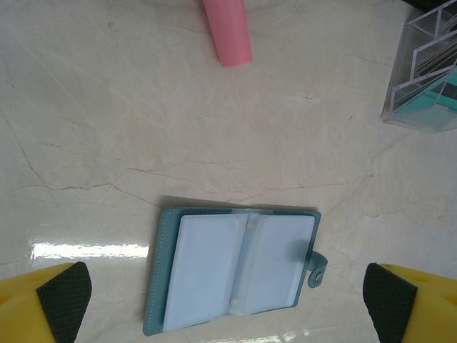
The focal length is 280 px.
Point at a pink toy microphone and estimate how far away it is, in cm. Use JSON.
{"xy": [227, 19], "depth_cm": 17.1}
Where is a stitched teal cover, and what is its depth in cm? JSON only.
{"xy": [170, 221], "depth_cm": 20.2}
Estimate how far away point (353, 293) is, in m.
0.339
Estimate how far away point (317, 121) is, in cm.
24.9
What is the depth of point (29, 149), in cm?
16.1
